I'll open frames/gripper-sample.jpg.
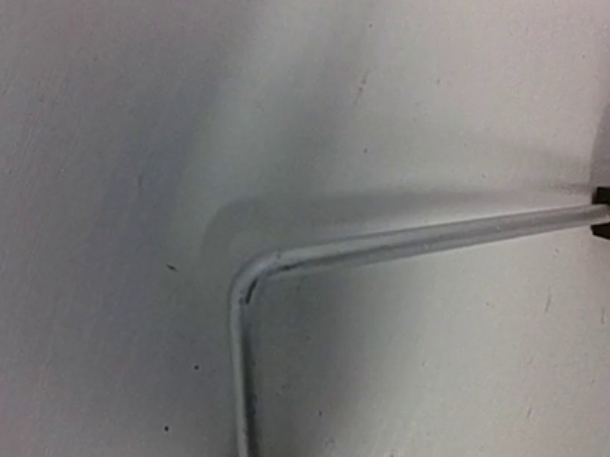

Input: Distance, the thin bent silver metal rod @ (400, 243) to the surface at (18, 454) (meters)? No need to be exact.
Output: 0.09
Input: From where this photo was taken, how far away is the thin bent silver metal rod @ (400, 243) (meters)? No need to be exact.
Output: 0.11
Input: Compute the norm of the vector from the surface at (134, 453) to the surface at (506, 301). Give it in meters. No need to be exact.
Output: 0.09
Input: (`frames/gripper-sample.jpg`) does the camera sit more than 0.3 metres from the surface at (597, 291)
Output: No
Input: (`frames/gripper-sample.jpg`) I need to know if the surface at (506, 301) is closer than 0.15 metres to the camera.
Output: Yes
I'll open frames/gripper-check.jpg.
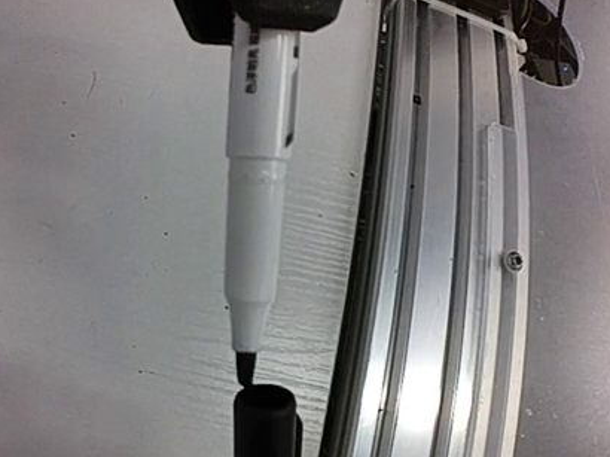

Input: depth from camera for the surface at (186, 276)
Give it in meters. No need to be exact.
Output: 0.22
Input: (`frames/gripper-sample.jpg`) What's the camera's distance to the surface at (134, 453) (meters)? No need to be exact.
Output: 0.09
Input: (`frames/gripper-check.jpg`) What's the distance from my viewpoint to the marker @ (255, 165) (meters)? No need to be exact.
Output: 0.07
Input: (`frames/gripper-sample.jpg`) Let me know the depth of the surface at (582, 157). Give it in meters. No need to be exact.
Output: 0.12
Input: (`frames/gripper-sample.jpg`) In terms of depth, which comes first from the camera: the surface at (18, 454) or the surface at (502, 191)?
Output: surface at (18, 454)
